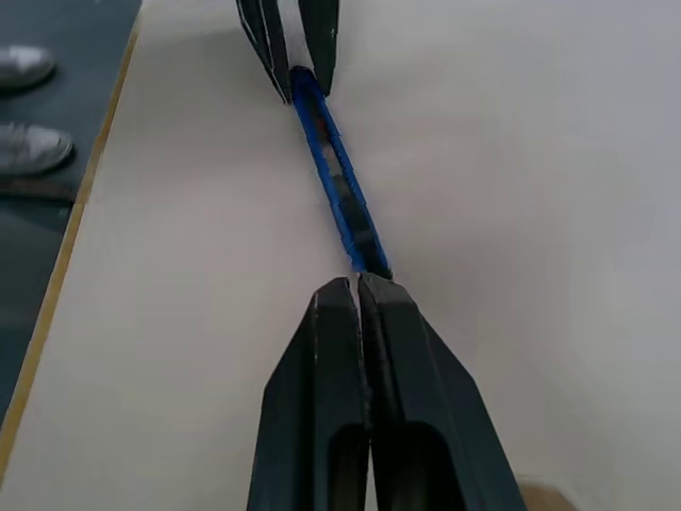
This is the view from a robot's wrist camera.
Report the depth value at the spot at 275,28.
17 centimetres.
Report the depth value at the spot at 30,395.
13 centimetres.
Report the depth value at the spot at 63,254.
15 centimetres.
Report the depth value at the spot at 321,70.
17 centimetres.
Report the depth value at the spot at 372,322.
7 centimetres.
Report the depth value at the spot at 300,347.
7 centimetres.
I'm wondering how far the spot at 321,70 is from the spot at 372,322.
14 centimetres.
